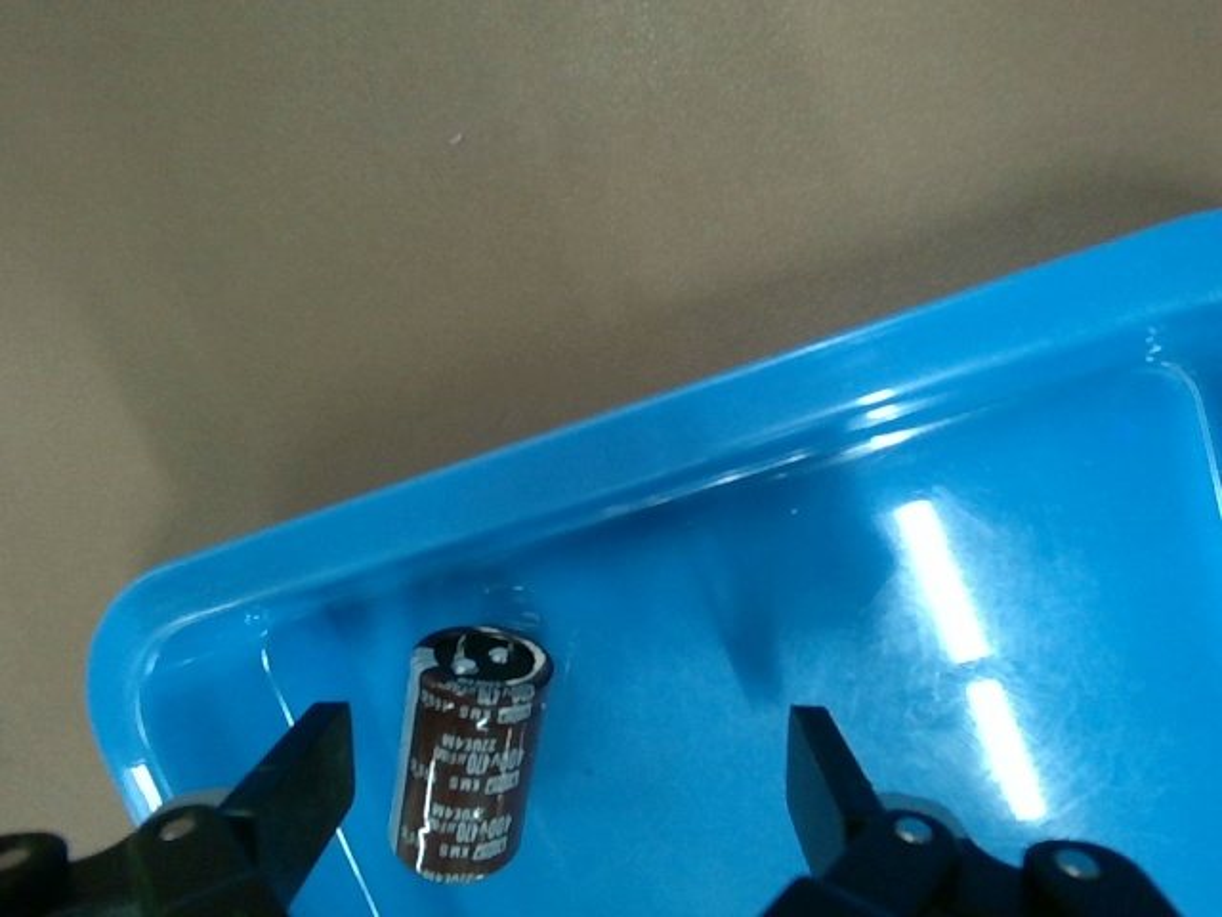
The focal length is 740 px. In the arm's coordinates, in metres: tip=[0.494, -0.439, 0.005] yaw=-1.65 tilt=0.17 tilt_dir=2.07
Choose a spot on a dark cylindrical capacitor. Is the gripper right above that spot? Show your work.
Dark cylindrical capacitor: at (478, 688)
Where the gripper would land: (578, 724)
Error right in the image: about -0.015 m
Error up in the image: about 0.022 m
Image right, in the arm's axes = (cos(yaw), sin(yaw)) = (cos(-1.65), sin(-1.65)) = (-0.079, -0.997)
Image up, in the arm's axes = (-sin(yaw), cos(yaw)) = (0.997, -0.079)
Move = error right * image right + error up * image up = -0.015 * (-0.079, -0.997) + 0.022 * (0.997, -0.079) = (0.023, 0.013) m
Target = tip + move = (0.494, -0.439) + (0.023, 0.013) = (0.517, -0.426) m
Distance to move = sqrt(0.023^2 + 0.013^2) = 0.026 m
Lined up (within 0.02 m)? 0.026 >= 0.02, so no
